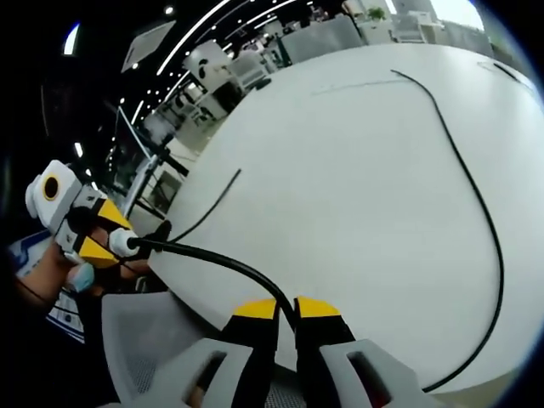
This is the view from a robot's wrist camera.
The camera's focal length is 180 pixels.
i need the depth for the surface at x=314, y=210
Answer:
23.7 cm.
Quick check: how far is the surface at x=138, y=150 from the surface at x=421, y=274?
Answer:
77.3 cm.
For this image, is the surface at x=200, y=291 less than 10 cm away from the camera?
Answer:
Nope.
